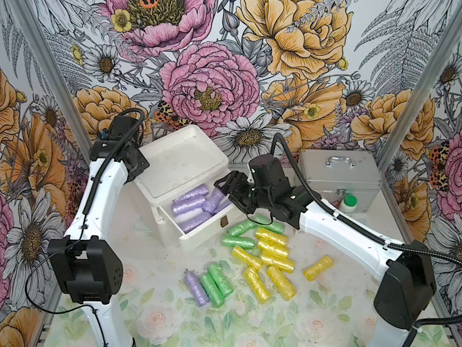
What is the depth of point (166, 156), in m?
0.93
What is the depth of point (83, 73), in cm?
96.9
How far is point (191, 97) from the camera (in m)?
1.04
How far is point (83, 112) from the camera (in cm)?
107.8
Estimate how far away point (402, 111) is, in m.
1.08
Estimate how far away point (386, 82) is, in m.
1.00
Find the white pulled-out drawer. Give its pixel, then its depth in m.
(162, 212), 0.816 m
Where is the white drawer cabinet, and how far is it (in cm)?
(171, 159), 93.3 cm
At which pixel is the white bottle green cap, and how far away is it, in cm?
(348, 205), 100.0 cm
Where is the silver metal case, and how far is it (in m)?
(327, 171), 1.014 m
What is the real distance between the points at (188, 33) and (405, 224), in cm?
100.4
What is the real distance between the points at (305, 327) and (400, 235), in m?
0.49
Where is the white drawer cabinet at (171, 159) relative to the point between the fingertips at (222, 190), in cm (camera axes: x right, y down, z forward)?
-16.1, -9.9, 10.6
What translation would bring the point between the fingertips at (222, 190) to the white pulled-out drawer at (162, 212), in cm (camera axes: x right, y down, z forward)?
-16.3, 5.8, -1.1
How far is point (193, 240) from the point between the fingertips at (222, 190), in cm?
15.8
